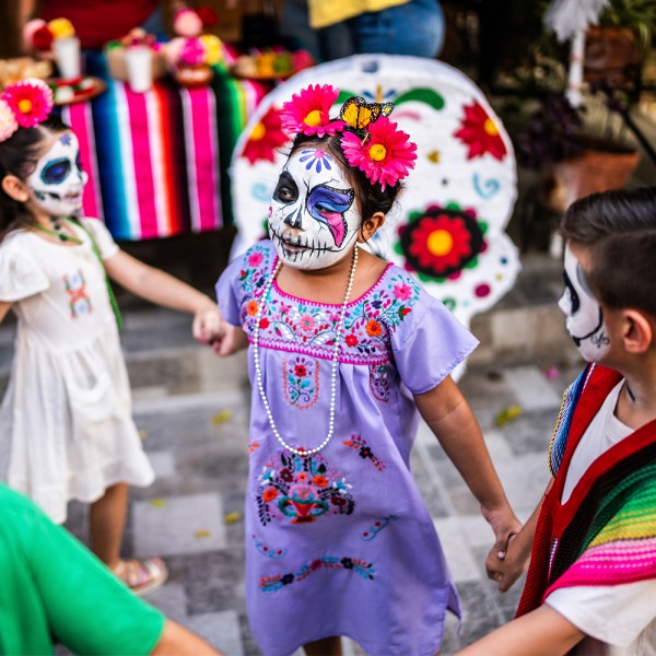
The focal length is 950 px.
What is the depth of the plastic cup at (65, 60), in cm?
335.2
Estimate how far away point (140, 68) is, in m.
3.324
